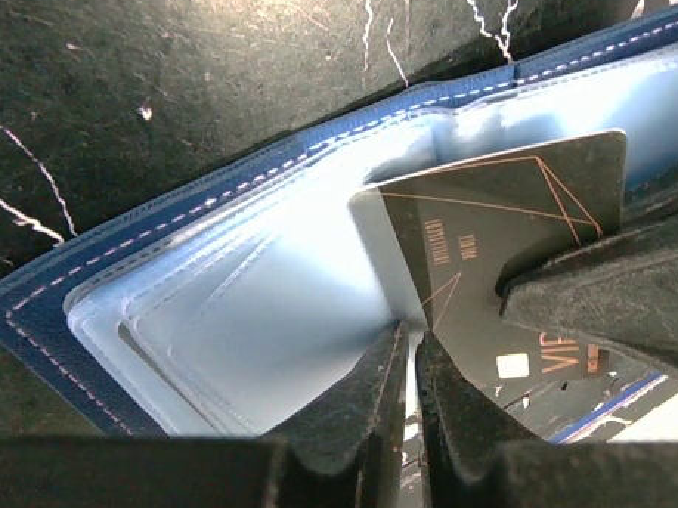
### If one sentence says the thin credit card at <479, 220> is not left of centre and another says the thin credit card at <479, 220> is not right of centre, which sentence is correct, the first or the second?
the first

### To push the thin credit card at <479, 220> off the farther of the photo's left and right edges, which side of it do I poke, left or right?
right

